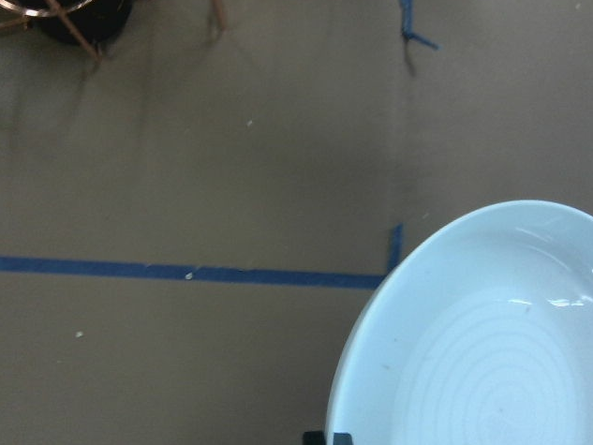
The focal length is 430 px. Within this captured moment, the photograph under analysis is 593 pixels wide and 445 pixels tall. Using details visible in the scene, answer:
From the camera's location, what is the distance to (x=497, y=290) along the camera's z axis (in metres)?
0.195

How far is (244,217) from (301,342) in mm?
98

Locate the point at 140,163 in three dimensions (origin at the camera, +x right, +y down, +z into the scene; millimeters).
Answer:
(-113, -43, 315)

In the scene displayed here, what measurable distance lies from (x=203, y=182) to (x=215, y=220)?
3.0cm

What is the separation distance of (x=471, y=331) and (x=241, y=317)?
165 millimetres

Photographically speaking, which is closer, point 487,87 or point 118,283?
point 118,283

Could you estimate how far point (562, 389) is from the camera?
0.201m

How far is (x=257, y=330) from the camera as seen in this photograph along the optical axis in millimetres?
306

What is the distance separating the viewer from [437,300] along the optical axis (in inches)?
7.32

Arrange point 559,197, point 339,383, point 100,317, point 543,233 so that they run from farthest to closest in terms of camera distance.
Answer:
point 559,197, point 100,317, point 543,233, point 339,383

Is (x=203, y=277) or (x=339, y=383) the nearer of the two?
(x=339, y=383)

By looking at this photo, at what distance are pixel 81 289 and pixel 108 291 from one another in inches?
0.71

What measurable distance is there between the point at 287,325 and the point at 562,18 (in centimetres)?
32.8

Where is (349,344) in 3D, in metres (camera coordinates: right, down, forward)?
(0.020, 0.046, 0.164)

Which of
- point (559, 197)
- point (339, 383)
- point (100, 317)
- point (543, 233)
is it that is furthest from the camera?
point (559, 197)

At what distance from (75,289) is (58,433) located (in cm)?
9.6

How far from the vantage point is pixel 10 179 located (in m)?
0.308

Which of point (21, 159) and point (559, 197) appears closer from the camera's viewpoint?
point (21, 159)

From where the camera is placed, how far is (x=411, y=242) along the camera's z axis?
32.1cm

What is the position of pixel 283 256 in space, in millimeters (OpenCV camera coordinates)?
(-9, 24, 313)

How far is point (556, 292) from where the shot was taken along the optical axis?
7.97 inches

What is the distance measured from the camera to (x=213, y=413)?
29.8cm

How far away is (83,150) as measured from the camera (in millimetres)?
313
